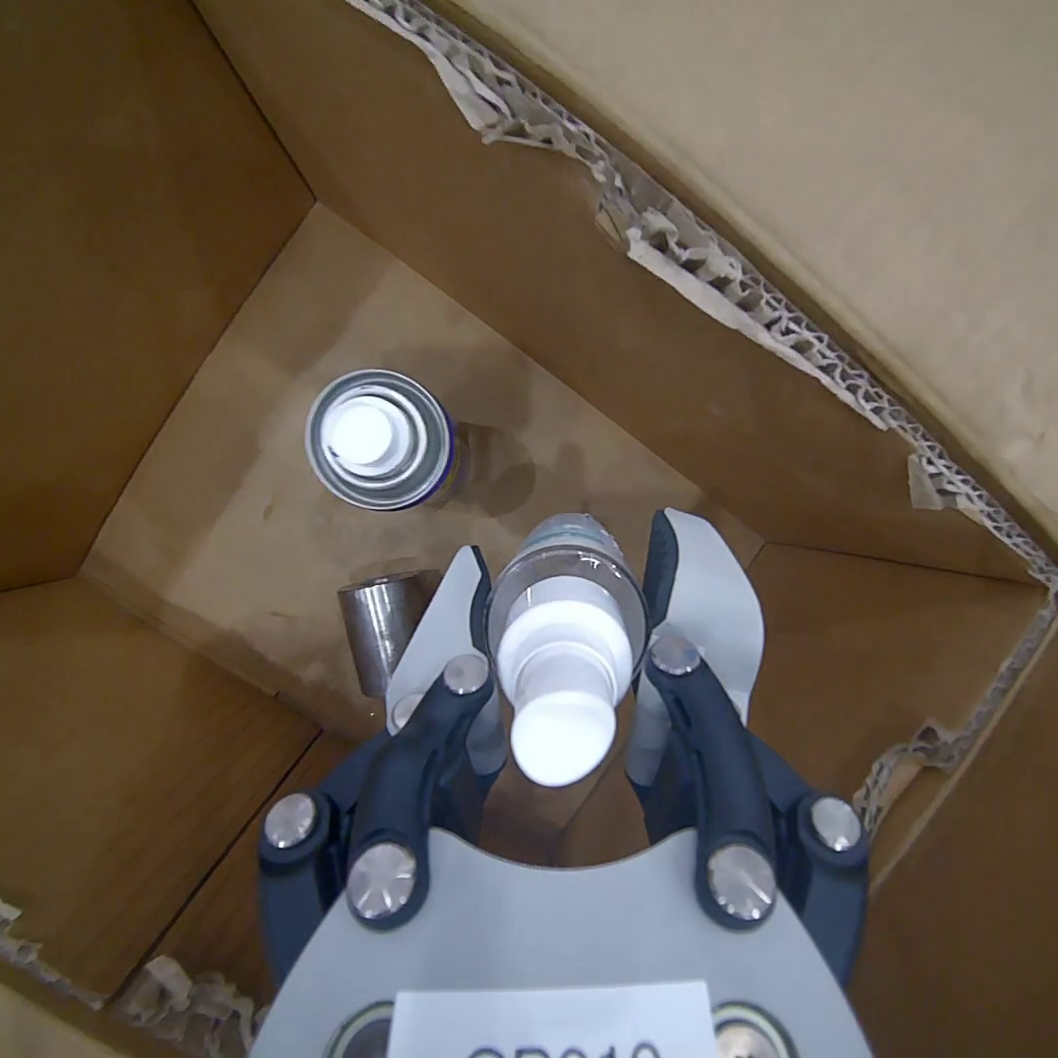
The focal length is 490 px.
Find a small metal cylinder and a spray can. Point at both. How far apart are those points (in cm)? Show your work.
Small metal cylinder: pixel (383, 624), depth ≈ 21.6 cm
Spray can: pixel (379, 449), depth ≈ 13.8 cm
Difference across the image ≈ 7.3 cm
Depth difference = 21.6 - 13.8 = 7.8 cm
Straight-line distance = √(difference across the image² + depth difference²) = √(7.3² + 7.8²) = 10.7 cm
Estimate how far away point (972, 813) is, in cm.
11.8
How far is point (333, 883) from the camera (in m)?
0.07
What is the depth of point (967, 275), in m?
0.10
